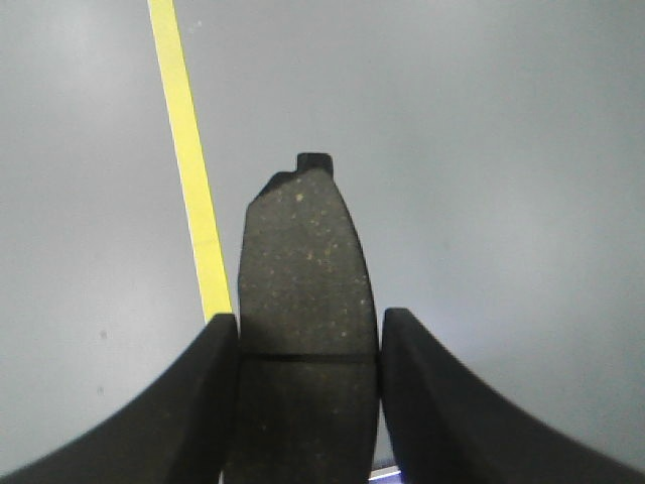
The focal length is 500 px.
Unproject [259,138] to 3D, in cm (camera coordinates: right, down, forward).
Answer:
(-11.1, -17.9, 110.4)

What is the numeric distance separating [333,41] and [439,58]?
0.251 metres

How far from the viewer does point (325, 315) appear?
11.6 centimetres

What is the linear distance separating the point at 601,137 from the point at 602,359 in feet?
1.582

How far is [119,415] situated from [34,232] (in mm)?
1105

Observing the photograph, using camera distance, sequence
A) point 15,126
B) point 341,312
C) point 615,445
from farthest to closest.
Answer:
1. point 15,126
2. point 615,445
3. point 341,312

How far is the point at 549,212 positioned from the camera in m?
1.073

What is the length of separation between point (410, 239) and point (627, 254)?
17.94 inches

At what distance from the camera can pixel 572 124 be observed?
44.21 inches

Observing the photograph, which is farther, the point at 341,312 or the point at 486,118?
the point at 486,118

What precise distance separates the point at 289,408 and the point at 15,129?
1196 mm

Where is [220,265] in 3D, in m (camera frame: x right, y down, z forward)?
(-0.186, 0.097, 1.037)

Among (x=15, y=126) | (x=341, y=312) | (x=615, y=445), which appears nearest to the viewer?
(x=341, y=312)

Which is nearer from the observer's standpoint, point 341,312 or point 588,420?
point 341,312

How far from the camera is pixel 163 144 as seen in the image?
109.2cm

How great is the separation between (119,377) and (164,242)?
27.7 centimetres

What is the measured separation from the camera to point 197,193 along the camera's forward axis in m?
1.073

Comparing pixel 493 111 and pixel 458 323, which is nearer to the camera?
pixel 458 323

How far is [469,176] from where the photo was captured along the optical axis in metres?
1.090

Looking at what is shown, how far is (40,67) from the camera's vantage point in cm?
113.0

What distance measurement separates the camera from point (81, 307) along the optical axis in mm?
1007

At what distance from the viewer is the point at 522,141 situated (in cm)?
111.1

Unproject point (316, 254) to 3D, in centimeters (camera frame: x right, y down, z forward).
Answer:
(0.2, 0.9, 12.3)
